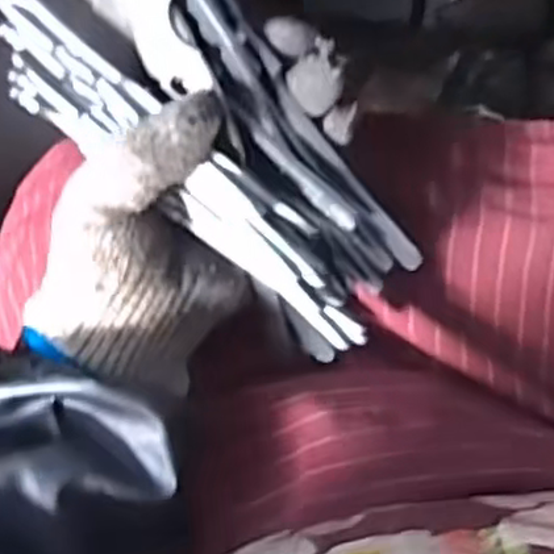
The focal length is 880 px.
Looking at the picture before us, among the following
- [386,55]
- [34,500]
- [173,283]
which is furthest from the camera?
[386,55]

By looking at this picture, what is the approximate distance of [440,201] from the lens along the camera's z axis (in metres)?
0.407

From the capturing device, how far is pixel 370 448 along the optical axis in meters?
0.372

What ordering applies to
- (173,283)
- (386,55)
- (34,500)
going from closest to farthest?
(34,500)
(173,283)
(386,55)

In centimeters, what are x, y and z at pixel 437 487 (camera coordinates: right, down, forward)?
(6.6, 8.7, 36.2)

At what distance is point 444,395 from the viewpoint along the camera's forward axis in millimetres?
388

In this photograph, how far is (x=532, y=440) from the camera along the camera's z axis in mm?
382

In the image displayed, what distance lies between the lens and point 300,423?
1.243 ft

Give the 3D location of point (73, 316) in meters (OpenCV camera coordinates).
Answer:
(-0.081, 0.016, 0.346)

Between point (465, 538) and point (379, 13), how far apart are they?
0.677 metres

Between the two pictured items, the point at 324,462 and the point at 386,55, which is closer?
the point at 324,462

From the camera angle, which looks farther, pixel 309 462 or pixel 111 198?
pixel 309 462

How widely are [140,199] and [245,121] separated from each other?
0.054 meters

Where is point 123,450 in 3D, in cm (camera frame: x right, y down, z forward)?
(-5.9, 6.7, 33.4)

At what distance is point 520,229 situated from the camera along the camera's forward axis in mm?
409

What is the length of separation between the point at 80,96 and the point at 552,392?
0.248m

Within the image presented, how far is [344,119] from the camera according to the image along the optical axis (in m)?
0.352

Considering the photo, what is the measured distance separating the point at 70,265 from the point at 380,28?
0.588m

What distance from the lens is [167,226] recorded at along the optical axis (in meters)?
0.346

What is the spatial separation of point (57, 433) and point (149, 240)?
81 mm

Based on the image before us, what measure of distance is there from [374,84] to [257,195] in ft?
1.777

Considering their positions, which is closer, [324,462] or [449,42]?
[324,462]

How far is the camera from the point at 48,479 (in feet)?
1.053
